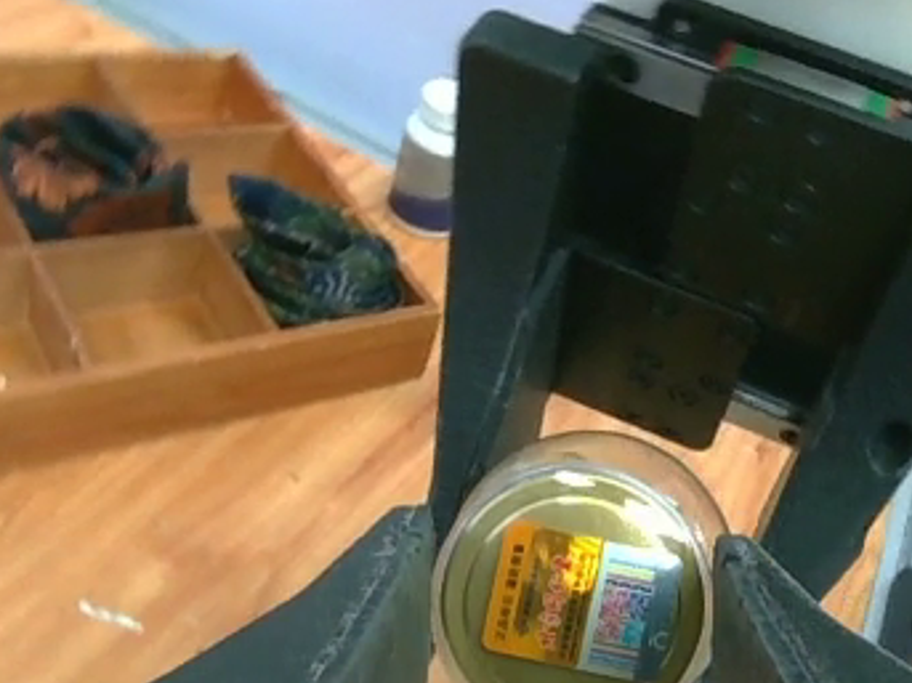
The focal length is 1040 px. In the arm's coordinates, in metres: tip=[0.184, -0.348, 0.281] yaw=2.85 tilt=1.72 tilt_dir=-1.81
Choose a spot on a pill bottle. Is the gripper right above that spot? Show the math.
Pill bottle: pixel (575, 567)
Going straight down, the gripper lands at: (577, 547)
Gap right in the image ≈ -0.001 m
Gap up in the image ≈ -0.004 m
Image right, in the arm's axes = (cos(yaw), sin(yaw)) = (cos(2.85), sin(2.85)) = (-0.958, 0.287)
Image up, in the arm's axes = (-sin(yaw), cos(yaw)) = (-0.287, -0.958)
Move = gap right * image right + gap up * image up = -0.001 * (-0.958, 0.287) + (-0.004) * (-0.287, -0.958) = (0.002, 0.004) m
New position = tip + move = (0.184, -0.348) + (0.002, 0.004) = (0.186, -0.344) m
Distance to move = sqrt(0.002^2 + 0.004^2) = 0.004 m
Lined up (within 0.02 m)? 0.004 < 0.02, so yes
